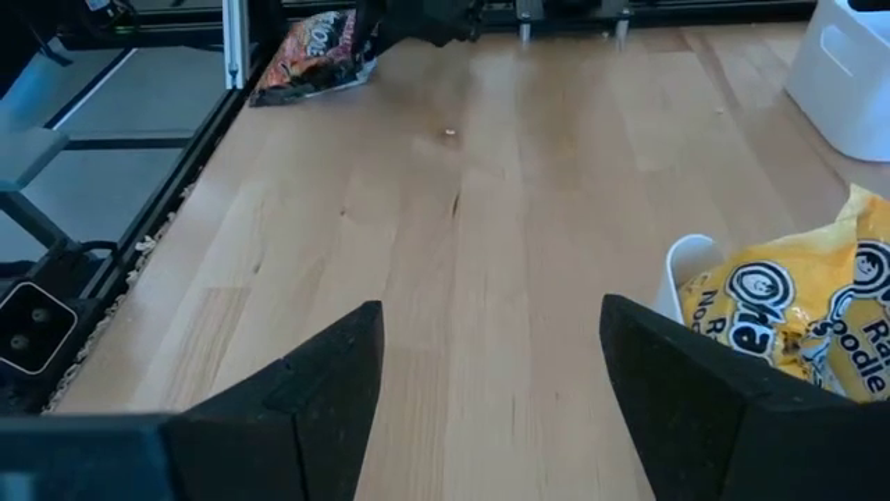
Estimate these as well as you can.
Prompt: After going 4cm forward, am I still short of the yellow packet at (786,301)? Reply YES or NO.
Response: YES

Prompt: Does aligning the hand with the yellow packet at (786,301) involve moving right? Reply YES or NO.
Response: YES

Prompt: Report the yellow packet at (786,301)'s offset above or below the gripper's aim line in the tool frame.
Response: down 2.0cm

